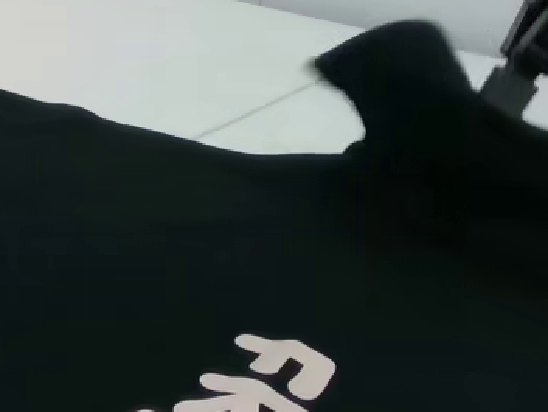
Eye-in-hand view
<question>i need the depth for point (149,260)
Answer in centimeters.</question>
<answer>45.5</answer>
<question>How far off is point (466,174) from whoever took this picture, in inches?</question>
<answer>20.2</answer>
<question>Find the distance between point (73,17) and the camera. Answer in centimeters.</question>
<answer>83.9</answer>
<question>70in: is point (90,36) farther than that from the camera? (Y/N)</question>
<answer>N</answer>
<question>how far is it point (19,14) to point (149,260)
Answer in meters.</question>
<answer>0.450</answer>
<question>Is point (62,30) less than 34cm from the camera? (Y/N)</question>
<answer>N</answer>
